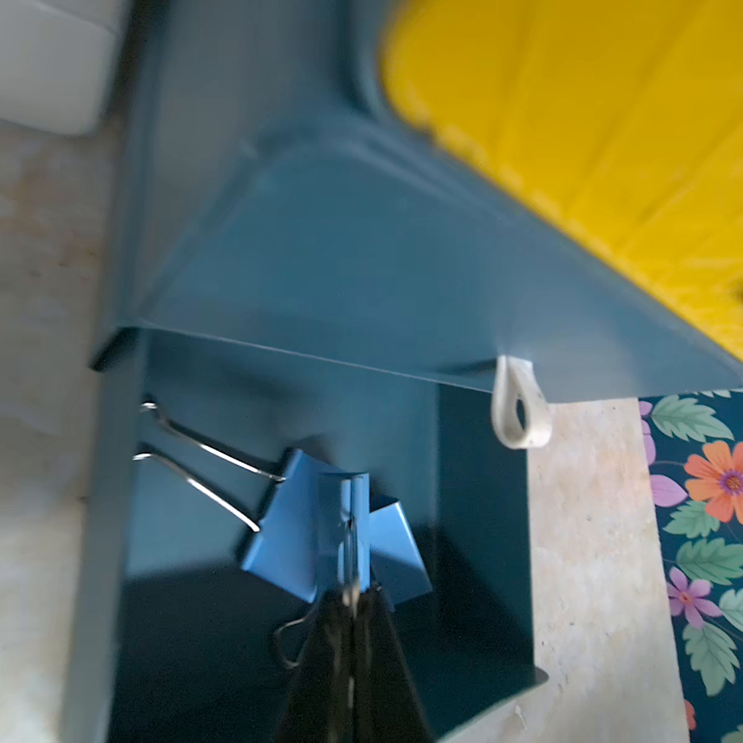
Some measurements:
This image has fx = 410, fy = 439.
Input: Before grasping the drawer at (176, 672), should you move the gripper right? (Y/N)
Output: N
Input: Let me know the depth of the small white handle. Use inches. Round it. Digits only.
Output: 4
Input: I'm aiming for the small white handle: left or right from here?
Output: right
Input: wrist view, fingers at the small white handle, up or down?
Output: up
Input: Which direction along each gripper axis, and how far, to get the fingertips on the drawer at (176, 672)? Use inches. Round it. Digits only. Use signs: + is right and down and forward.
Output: -3, 3, 1
